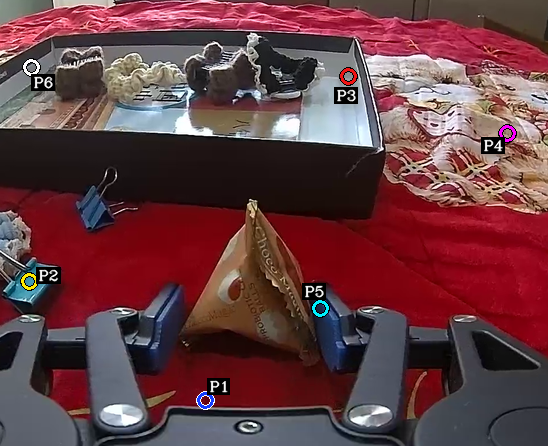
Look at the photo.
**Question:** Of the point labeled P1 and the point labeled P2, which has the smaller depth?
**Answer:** point labeled P1

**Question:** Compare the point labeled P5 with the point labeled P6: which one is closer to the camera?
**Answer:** point labeled P5

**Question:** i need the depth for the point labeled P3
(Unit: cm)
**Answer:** 35.0

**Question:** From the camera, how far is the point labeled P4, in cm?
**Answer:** 30.3

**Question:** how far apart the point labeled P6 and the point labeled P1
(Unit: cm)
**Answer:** 37.6

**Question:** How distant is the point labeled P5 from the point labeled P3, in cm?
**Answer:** 28.3

